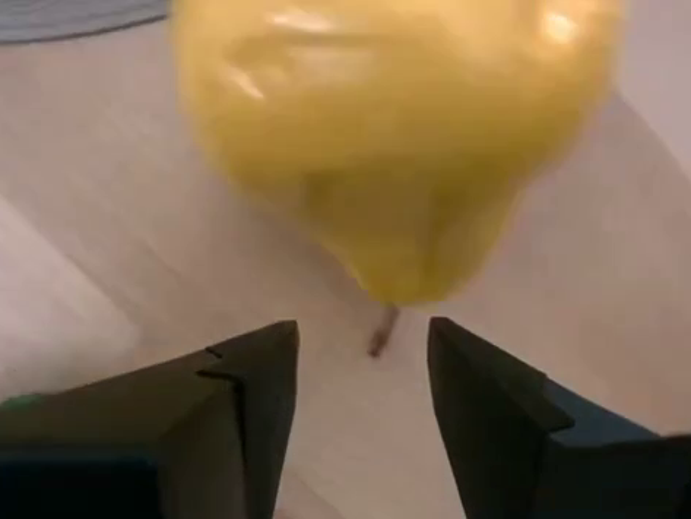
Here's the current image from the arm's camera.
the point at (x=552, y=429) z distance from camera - 6.2 cm
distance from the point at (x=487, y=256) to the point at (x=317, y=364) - 5.8 cm
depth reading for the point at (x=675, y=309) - 14.6 cm
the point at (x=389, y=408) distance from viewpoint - 14.2 cm
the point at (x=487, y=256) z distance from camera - 13.8 cm
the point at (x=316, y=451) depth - 14.1 cm
